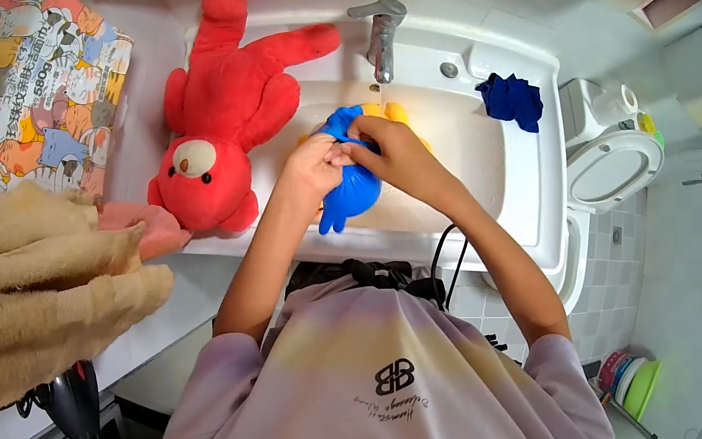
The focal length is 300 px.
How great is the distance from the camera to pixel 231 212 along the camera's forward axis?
480 mm

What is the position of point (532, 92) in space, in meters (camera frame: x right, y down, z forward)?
(0.396, -0.279, 0.532)

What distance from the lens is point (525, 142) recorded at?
544 millimetres

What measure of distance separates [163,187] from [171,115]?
13.9cm

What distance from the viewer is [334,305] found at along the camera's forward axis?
32.1 centimetres

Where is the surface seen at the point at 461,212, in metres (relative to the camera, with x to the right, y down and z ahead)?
(0.105, -0.008, 0.275)

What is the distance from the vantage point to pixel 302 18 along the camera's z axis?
478mm

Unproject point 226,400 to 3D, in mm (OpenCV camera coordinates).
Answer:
(-96, 141, 193)

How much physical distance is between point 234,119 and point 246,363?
1.246ft

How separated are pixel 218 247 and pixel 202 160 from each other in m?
0.17

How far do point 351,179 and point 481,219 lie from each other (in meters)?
0.15

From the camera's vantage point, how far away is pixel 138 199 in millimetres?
430

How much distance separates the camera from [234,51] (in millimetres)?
433

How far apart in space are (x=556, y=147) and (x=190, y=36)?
2.590 feet

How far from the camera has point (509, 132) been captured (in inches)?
21.42

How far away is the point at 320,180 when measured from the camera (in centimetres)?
30.4

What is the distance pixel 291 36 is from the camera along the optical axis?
46.5 cm

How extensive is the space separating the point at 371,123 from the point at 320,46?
0.30m
